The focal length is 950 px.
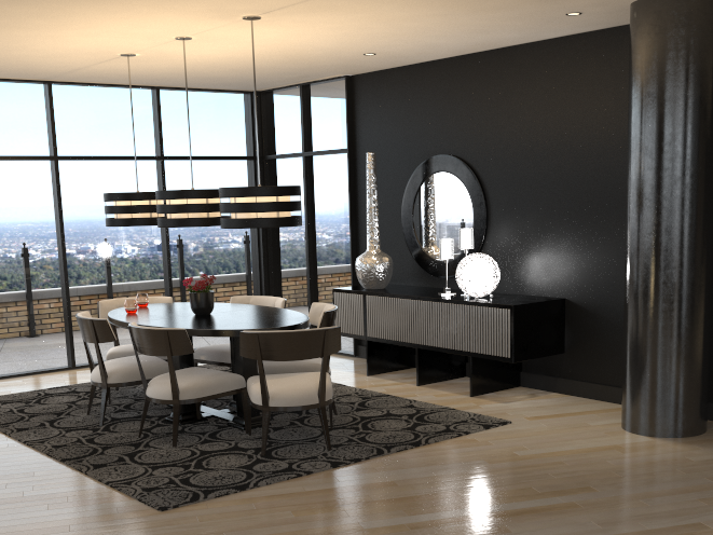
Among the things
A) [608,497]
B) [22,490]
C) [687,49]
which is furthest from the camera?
[687,49]

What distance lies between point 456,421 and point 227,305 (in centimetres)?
214

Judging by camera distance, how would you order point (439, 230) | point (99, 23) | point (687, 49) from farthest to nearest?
point (439, 230)
point (99, 23)
point (687, 49)

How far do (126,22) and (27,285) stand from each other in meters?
3.67

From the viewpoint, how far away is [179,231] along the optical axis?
1007 cm

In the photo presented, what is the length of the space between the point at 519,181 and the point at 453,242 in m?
0.90

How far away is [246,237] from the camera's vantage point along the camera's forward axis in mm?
10560

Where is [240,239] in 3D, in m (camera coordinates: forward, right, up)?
(10.51, -1.27, 0.29)

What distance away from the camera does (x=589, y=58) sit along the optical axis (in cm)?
718

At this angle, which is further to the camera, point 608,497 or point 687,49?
point 687,49

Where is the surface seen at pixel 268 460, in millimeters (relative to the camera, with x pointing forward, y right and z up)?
(5777, -545, -1183)

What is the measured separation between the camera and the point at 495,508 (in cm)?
478

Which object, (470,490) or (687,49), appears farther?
(687,49)

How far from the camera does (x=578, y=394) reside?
738 centimetres

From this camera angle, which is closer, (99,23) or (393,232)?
(99,23)

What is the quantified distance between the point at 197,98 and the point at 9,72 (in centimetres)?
212

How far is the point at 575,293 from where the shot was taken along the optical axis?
24.2ft

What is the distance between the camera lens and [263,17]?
6305 millimetres

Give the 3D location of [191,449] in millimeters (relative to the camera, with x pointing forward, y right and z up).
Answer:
(6078, -1068, -1173)

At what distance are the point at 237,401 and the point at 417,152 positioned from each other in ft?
10.3

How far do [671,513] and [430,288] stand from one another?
13.7 feet

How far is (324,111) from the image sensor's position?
31.9 ft

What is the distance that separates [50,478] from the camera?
5582 mm
